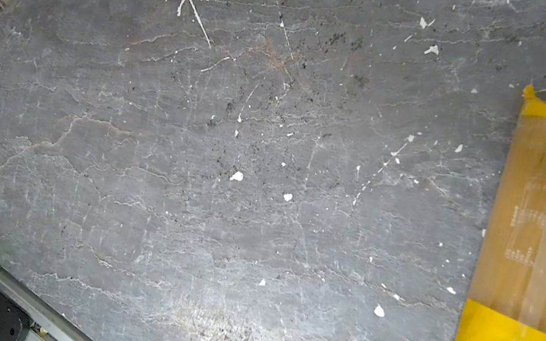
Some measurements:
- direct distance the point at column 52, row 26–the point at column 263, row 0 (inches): 10
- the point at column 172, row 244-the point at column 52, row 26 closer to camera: point at column 172, row 244
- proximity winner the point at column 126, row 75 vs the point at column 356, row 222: point at column 356, row 222
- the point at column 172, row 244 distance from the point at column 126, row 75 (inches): 7
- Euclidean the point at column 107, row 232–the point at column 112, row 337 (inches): 4
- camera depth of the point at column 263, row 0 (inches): 15
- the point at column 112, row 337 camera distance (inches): 16
